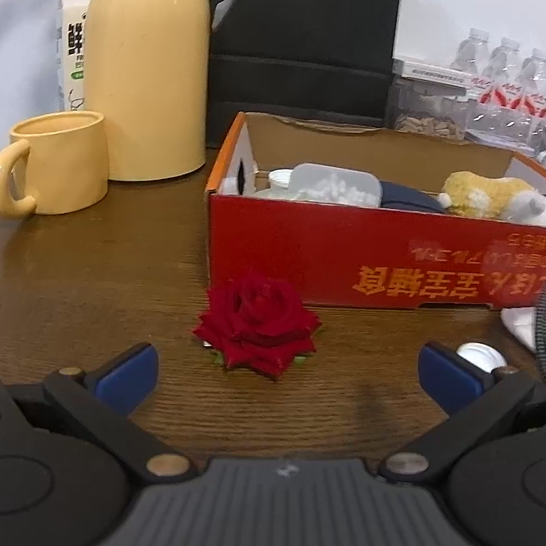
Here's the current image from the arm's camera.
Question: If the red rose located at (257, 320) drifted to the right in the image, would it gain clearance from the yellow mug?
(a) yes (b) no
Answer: a

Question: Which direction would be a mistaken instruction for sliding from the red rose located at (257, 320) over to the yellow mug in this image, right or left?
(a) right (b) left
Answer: a

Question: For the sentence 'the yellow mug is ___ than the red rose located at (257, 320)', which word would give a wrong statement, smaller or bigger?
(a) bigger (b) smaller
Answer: b

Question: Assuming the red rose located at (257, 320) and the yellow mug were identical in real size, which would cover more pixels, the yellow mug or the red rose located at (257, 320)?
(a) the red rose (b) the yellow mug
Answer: a

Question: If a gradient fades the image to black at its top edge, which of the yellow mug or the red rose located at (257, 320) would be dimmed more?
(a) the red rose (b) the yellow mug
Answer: b

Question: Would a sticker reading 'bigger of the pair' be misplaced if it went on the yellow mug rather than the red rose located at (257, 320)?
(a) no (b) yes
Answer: a

